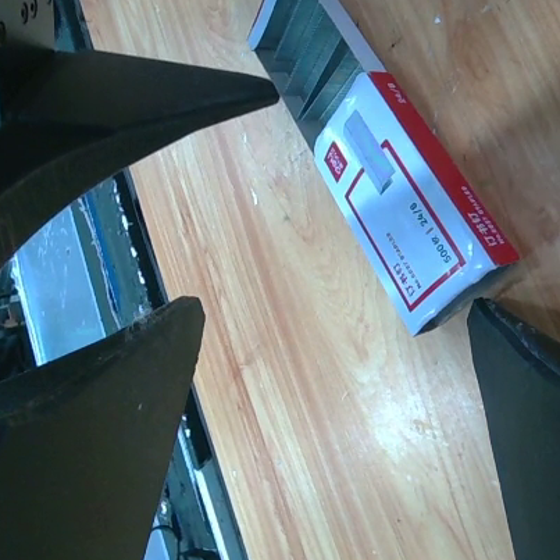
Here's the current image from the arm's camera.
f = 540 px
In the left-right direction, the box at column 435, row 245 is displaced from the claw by 1 in right.
